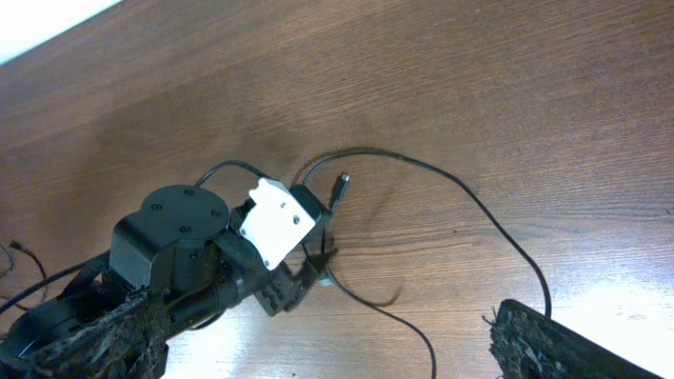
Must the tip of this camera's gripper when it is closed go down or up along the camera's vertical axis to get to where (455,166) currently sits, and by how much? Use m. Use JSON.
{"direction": "up", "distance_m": 0.058}

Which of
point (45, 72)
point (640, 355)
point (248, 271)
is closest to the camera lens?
point (248, 271)

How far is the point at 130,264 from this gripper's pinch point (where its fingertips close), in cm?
17.5

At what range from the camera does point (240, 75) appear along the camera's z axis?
1.471 ft

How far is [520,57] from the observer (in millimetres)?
338

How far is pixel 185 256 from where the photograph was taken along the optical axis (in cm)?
22.9

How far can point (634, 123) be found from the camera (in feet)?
1.023

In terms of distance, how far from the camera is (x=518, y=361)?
0.083 meters

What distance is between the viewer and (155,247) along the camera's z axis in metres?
0.211

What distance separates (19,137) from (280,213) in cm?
62.6

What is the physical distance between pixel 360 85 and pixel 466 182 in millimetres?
161

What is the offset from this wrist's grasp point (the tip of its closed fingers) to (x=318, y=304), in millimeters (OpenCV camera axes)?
(-20, 115, 344)

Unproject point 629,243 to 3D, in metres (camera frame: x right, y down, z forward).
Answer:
(0.280, 0.053, 0.321)

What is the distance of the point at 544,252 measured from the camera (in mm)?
346

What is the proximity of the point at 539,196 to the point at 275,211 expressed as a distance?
26.3 cm

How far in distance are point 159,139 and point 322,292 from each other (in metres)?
0.326

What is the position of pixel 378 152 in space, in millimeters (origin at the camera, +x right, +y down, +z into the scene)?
(52, -42, 395)

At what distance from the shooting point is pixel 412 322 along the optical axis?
399mm

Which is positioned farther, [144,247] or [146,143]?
[146,143]

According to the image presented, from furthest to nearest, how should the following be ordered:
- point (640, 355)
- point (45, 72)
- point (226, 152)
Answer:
point (45, 72)
point (226, 152)
point (640, 355)

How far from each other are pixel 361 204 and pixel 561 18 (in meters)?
0.273

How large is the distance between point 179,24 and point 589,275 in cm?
58.2

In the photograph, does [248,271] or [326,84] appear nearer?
[248,271]

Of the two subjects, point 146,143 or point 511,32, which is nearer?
point 511,32

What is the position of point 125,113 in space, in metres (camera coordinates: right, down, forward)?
(-0.321, -0.116, 0.523)

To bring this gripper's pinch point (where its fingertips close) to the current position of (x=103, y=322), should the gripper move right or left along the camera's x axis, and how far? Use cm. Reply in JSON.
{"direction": "left", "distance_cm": 4.9}

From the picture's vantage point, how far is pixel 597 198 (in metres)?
0.327
